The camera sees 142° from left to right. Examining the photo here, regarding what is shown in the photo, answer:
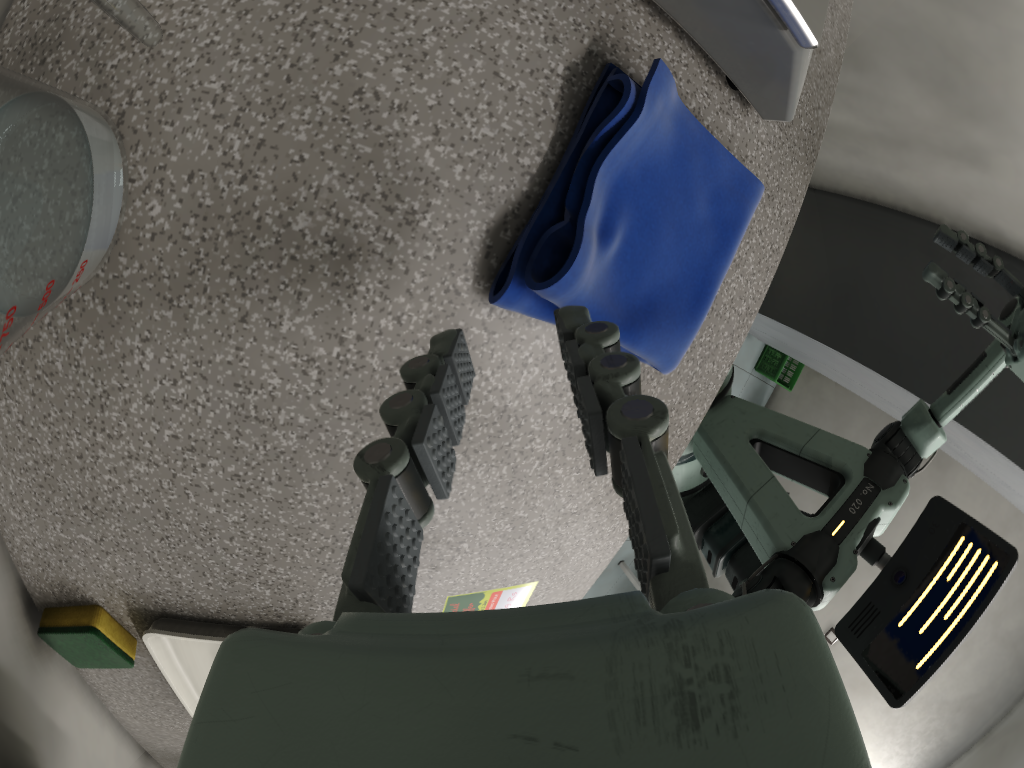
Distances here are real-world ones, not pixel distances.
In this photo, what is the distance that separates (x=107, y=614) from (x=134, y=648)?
4.6 cm

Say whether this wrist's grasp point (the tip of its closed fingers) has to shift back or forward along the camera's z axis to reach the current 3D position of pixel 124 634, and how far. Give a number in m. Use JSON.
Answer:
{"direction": "forward", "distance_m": 0.052}

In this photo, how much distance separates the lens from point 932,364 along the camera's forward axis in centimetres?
60.3

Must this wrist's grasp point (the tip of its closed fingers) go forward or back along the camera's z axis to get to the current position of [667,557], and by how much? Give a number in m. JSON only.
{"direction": "back", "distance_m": 0.090}

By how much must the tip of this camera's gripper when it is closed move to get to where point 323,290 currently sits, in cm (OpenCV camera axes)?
(-9.5, -4.0, 3.9)

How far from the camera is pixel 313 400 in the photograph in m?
0.212

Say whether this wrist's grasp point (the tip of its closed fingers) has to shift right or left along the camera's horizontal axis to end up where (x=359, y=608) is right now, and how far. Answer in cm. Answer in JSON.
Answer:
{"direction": "left", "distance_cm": 3.0}

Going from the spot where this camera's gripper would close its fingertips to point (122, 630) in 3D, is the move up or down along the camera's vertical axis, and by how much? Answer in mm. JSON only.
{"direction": "down", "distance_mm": 229}

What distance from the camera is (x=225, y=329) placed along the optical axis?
17.3 centimetres

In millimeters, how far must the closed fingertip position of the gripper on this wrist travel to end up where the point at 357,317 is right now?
101

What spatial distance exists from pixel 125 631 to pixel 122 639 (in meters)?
0.011

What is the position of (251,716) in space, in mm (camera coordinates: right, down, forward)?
(-32, 41, 31)

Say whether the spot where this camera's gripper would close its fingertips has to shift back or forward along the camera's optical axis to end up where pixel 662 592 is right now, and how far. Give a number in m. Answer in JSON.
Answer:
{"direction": "back", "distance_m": 0.090}

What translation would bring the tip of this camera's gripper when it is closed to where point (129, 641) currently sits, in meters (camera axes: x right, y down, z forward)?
(-0.349, 0.242, 0.054)

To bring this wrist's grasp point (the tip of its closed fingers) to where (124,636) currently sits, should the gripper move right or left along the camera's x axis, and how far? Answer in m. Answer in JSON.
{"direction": "left", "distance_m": 0.350}

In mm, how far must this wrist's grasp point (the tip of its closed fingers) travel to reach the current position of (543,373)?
122

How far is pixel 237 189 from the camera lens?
0.482 feet

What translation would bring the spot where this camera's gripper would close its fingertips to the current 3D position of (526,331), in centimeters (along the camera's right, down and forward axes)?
(0.8, -2.5, 10.0)

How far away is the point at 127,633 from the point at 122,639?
1.2 centimetres

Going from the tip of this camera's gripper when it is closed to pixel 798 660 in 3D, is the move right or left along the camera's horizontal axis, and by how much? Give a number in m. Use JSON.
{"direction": "right", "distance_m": 0.028}
